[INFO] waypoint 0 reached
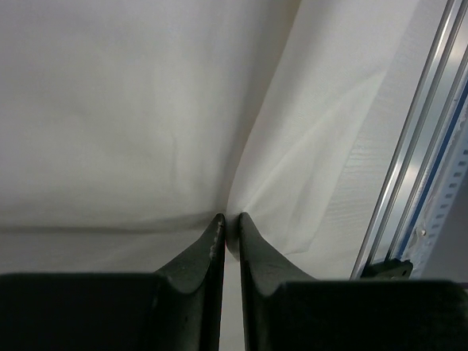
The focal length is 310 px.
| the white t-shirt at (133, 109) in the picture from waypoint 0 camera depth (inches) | 4.8 |
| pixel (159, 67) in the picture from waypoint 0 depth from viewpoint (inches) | 4.7 |
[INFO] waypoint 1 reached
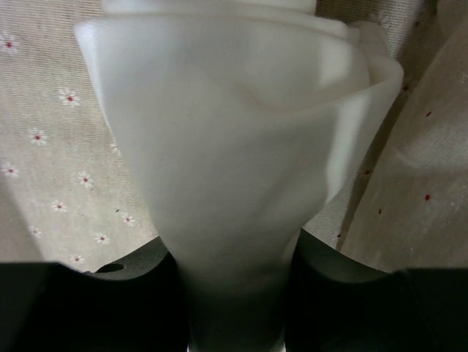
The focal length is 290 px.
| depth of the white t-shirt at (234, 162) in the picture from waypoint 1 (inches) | 2.9 |
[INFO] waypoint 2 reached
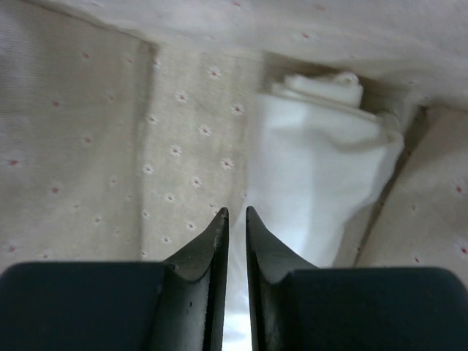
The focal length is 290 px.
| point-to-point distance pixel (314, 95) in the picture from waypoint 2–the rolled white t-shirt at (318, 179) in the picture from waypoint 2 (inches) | 2.0 |
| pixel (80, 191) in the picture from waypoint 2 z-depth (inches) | 6.9 |
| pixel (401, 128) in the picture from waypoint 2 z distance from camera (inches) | 8.4 |
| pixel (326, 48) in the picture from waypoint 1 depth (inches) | 3.0 |
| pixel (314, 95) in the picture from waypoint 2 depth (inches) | 6.6 |
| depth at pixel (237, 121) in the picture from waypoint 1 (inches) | 2.8 |
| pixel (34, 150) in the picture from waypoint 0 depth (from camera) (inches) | 4.2 |
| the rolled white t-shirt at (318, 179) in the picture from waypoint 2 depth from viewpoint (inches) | 6.8 |
